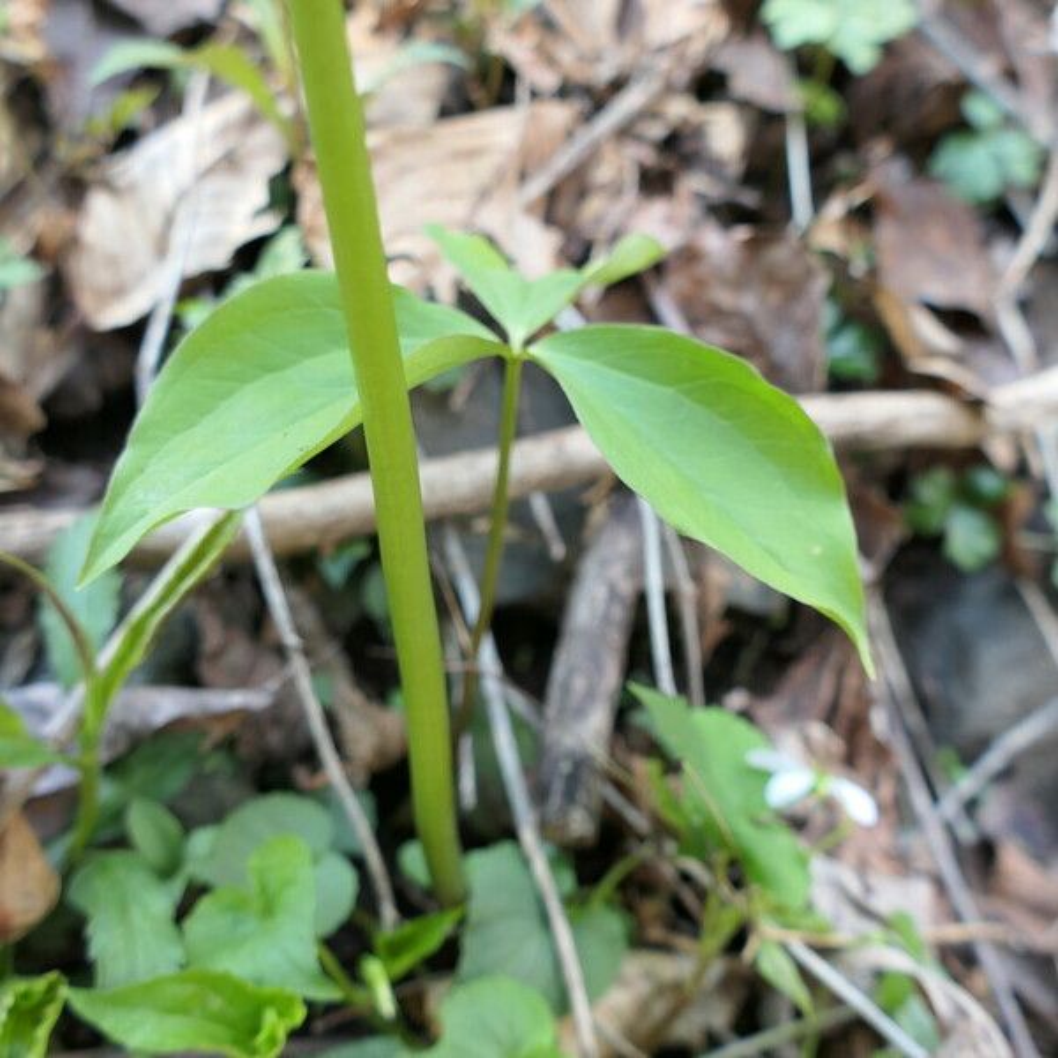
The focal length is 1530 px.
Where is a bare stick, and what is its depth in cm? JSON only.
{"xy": [320, 716], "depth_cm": 21.1}
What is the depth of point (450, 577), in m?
0.233
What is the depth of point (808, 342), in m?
0.264
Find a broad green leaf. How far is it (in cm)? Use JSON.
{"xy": [253, 402], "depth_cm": 16.0}
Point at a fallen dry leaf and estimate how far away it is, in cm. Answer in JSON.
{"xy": [450, 186], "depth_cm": 27.1}
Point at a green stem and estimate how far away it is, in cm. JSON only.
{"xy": [494, 535], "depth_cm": 18.6}
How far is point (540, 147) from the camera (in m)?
0.285
